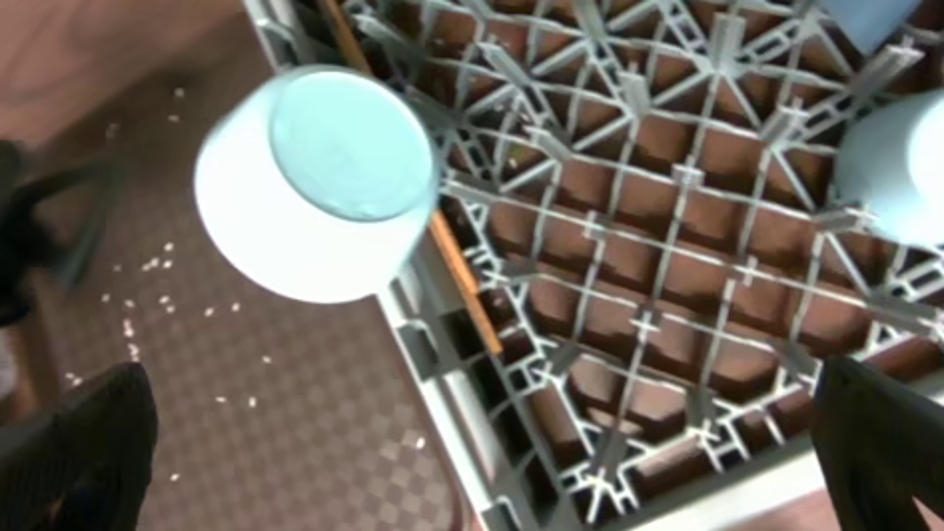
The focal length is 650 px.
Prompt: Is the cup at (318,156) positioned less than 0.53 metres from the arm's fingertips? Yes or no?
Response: Yes

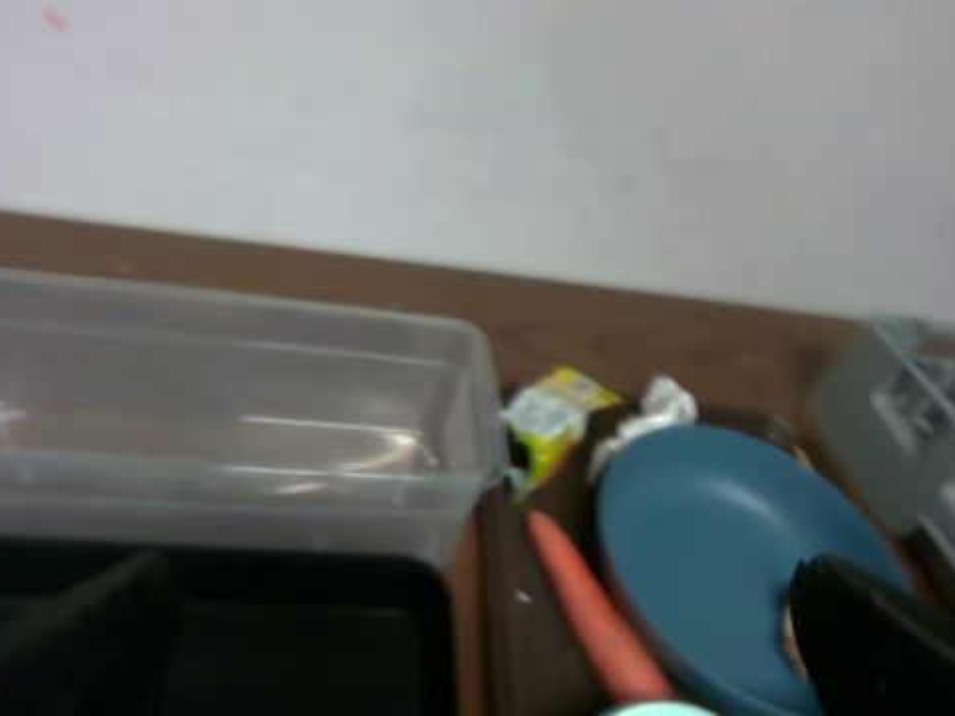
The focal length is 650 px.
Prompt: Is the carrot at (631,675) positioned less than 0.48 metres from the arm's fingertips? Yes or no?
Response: Yes

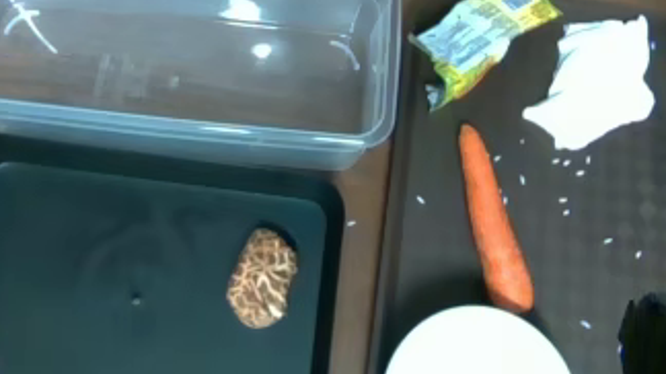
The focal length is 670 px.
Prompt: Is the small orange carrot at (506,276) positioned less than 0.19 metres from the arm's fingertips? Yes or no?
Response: No

